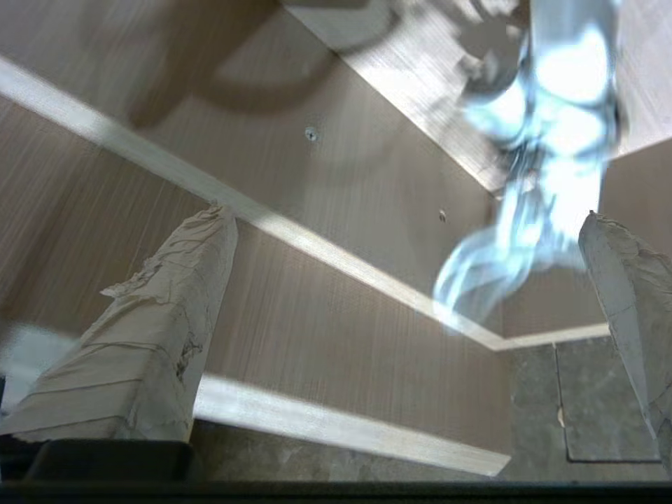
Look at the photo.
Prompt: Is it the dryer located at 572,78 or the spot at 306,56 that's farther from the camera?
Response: Depth comparison of the dryer located at 572,78 and the spot at 306,56: the farther is the spot at 306,56.

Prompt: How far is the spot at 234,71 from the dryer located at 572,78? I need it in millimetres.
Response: In the real scene, the spot at 234,71 and the dryer located at 572,78 are separated by 159 mm, point to point.

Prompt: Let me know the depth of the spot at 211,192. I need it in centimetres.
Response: Relative to the camera, the spot at 211,192 sits at a depth of 21.2 cm.

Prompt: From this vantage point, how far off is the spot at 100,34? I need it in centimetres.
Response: The depth of the spot at 100,34 is 19.0 cm.

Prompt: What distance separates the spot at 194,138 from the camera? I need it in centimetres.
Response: The camera sees the spot at 194,138 at a depth of 20.6 cm.

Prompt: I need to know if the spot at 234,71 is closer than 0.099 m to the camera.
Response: no

